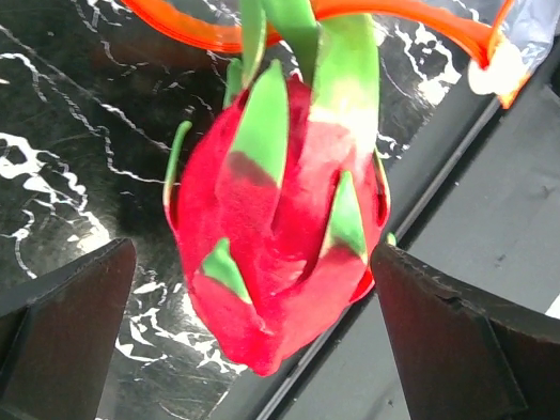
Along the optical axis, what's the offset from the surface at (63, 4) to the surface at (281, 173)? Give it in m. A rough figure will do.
-0.05 metres
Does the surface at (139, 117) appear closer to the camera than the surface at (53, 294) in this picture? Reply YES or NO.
NO
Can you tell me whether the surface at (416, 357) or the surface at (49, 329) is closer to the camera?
the surface at (49, 329)
